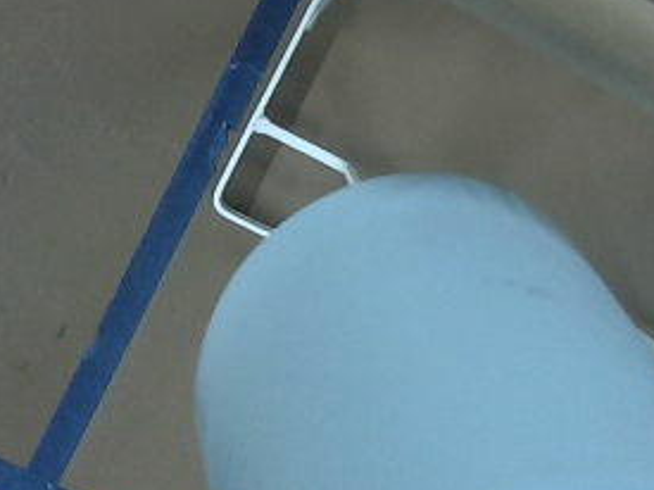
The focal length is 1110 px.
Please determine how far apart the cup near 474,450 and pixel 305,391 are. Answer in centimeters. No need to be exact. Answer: approx. 3 cm
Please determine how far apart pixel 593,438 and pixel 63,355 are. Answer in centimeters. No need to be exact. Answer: approx. 23 cm
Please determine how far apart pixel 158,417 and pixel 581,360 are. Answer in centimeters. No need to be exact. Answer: approx. 21 cm
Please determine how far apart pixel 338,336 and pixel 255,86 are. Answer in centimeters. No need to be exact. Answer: approx. 18 cm
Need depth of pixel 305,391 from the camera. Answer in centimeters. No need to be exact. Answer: approx. 14 cm
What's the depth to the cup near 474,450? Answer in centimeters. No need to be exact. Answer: approx. 12 cm
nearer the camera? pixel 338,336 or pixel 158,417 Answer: pixel 338,336
